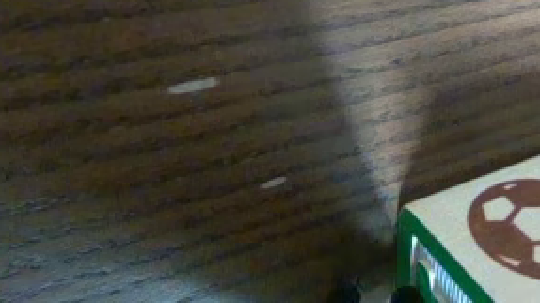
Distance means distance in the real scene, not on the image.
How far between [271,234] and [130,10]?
36mm

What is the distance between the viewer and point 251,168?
0.08 metres

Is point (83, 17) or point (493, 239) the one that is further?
point (493, 239)

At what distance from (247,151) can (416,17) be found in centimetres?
2.7

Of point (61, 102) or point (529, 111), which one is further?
point (529, 111)

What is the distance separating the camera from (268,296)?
9.1 cm

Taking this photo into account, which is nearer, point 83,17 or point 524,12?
point 83,17

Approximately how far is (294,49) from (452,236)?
3.6 cm

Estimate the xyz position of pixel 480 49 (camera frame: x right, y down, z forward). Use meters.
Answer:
(0.030, -0.014, 0.083)

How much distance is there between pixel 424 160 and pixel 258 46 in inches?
1.31

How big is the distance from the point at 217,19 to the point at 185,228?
0.03m

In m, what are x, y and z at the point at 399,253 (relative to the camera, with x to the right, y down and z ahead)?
(0.021, 0.016, 0.096)

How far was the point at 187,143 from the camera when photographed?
73 millimetres

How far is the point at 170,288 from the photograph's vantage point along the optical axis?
3.28 inches

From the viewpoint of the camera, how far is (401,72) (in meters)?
0.08

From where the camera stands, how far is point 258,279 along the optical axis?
0.09 m

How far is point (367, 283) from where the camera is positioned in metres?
0.10

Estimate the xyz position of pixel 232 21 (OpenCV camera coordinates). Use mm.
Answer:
(-4, -14, 68)

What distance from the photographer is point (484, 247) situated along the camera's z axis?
0.271ft

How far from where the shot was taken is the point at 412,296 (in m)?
0.09
